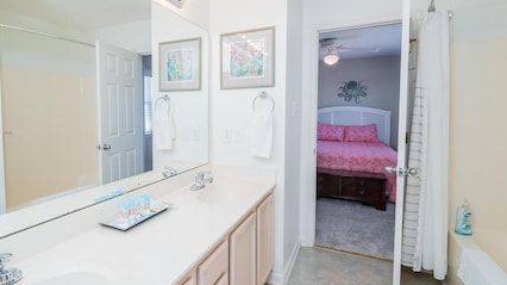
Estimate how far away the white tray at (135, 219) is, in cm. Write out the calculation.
Opposite edges: (103, 226), (168, 205)
Actual size ≈ 32.4 cm
Size in the image = √((168 − 103)² + (226 − 205)²) = 68 px
Focal length ≈ 280 px
Depth = focal length × actual size ÷ size in the image = 280 × 32.4 ÷ 68 = 133.4 cm
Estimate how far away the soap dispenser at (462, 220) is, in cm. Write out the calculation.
Opposite edges: (466, 199), (465, 236)
Actual size ≈ 26.7 cm
Size in the image = √((466 − 465)² + (236 − 199)²) = 37 px
Depth = focal length × actual size ÷ size in the image = 280 × 26.7 ÷ 37 = 202.1 cm
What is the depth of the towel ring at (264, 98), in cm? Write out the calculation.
Opposite edges: (251, 104), (275, 104)
Actual size ≈ 18.1 cm
Size in the image = 275 − 251 = 24 px
Depth = focal length × actual size ÷ size in the image = 280 × 18.1 ÷ 24 = 211.2 cm
